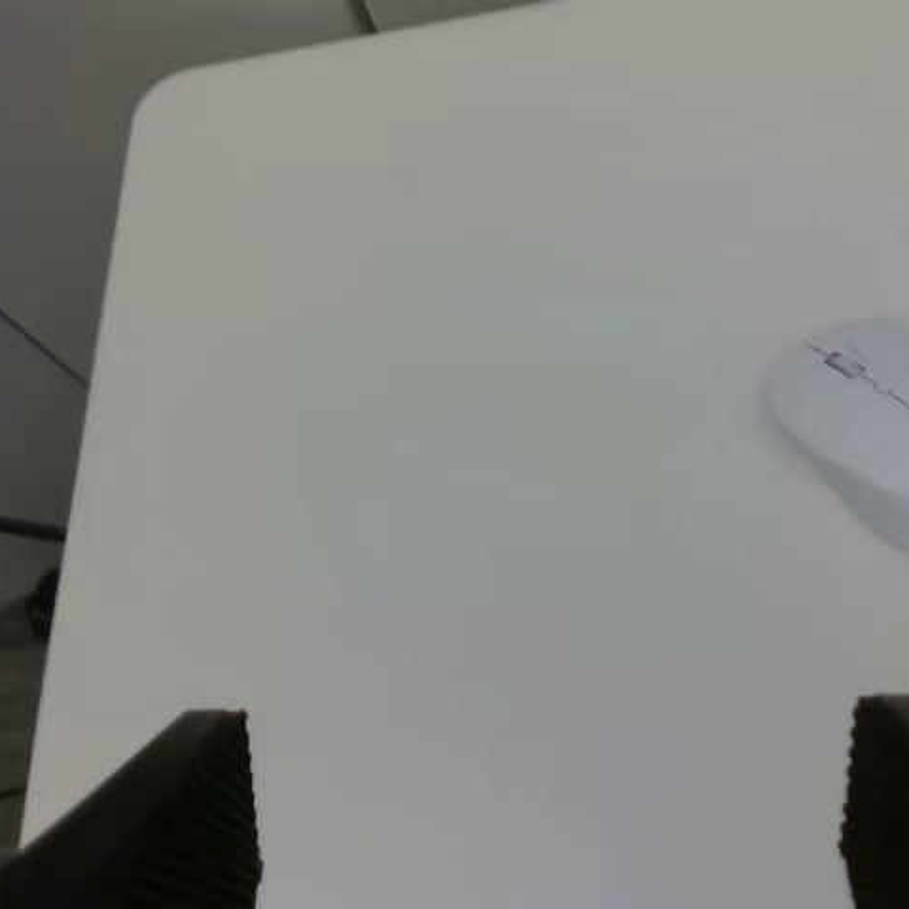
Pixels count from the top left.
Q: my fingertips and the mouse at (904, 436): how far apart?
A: 30.3 cm
